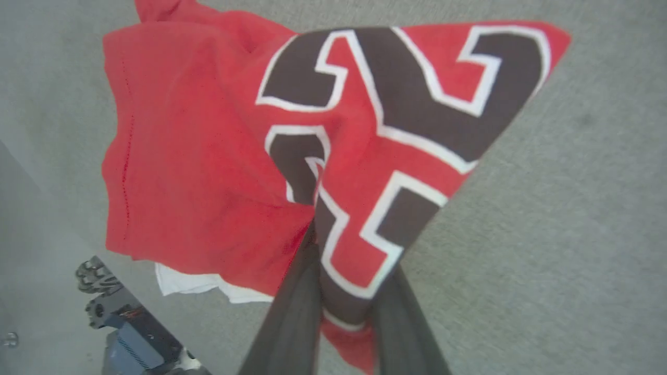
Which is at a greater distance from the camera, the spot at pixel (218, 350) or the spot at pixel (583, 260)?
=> The spot at pixel (218, 350).
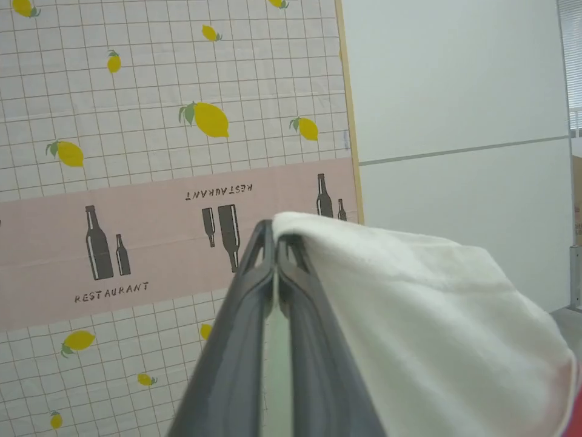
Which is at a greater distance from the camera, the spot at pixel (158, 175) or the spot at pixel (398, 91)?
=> The spot at pixel (398, 91).
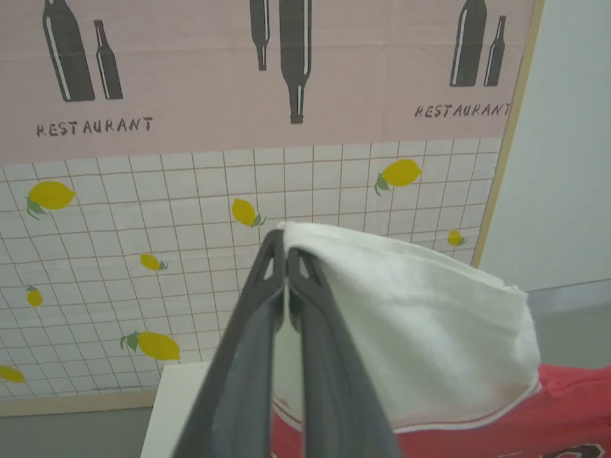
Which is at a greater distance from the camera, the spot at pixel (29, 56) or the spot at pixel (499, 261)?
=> The spot at pixel (499, 261).
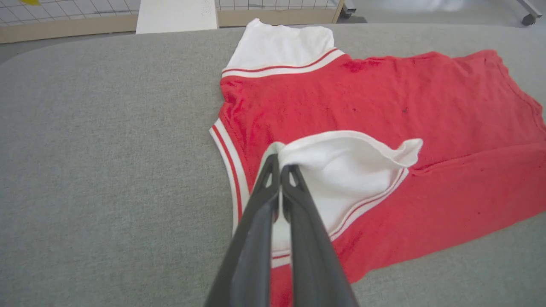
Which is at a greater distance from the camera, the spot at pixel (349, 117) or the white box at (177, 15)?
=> The white box at (177, 15).
